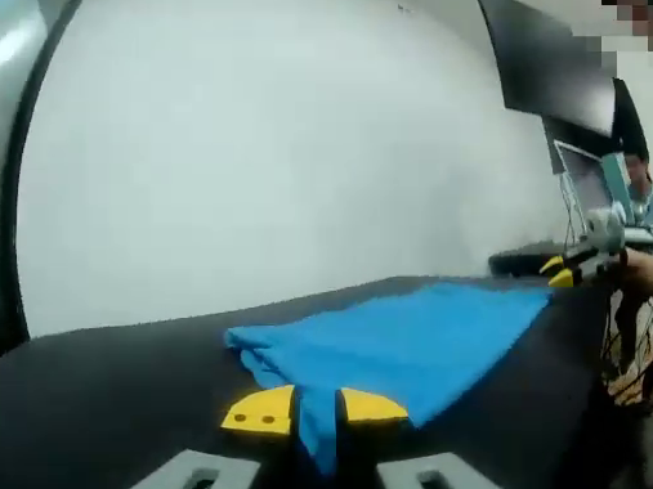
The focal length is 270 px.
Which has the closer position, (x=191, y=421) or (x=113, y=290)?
(x=191, y=421)

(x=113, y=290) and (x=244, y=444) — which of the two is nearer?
(x=244, y=444)

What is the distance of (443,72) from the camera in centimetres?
124.2

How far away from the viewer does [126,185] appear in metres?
0.544

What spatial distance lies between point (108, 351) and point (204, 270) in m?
0.343

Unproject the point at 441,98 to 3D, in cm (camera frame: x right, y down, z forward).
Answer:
(59.3, -76.9, 118.1)

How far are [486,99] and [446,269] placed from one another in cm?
134.1

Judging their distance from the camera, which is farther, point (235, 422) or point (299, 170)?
point (299, 170)

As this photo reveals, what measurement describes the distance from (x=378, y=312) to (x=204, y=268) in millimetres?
452

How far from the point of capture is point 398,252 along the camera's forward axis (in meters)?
0.955

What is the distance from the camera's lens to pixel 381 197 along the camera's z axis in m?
0.930

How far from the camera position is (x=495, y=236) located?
4.385ft

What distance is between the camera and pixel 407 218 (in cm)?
98.5

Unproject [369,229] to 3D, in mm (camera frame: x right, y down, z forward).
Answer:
(140, -50, 893)

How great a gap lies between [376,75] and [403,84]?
159 mm

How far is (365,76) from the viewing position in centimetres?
94.4

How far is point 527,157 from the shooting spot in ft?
5.852

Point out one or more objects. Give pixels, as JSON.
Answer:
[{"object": "dark table", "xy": [84, 395]}]
